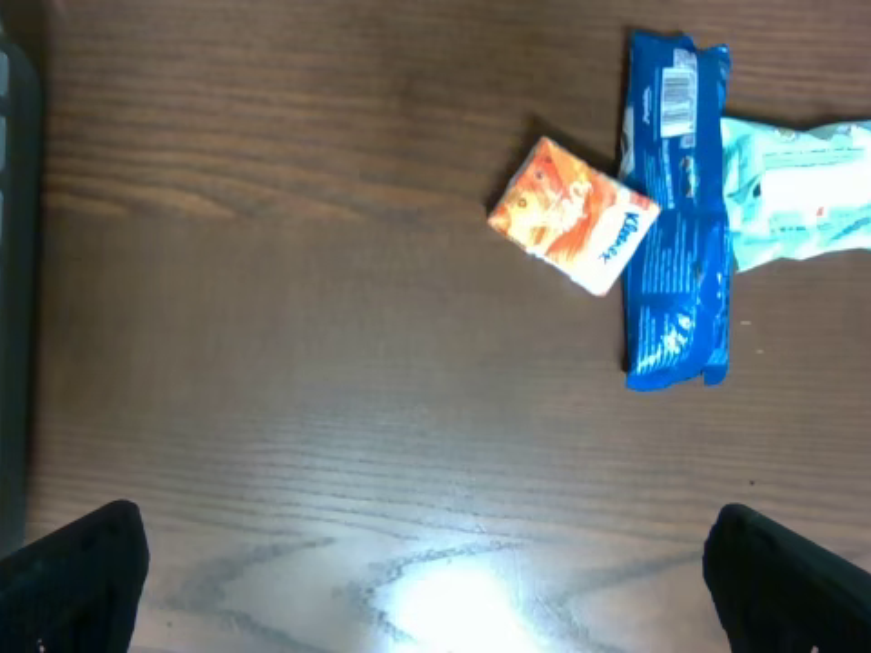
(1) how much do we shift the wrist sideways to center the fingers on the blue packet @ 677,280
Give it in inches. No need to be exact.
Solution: Right by 5 inches
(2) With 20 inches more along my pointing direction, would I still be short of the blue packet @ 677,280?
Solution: No
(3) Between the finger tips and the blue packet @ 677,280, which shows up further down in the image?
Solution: The finger tips
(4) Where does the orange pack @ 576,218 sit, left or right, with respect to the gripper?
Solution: Right
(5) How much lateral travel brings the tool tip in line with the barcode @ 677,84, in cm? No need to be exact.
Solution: Right by 13 centimetres
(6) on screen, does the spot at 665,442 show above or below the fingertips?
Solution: Above
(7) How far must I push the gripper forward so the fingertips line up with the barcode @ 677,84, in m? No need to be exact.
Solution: 0.25 metres
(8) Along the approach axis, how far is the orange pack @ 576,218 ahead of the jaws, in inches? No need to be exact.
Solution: 9 inches
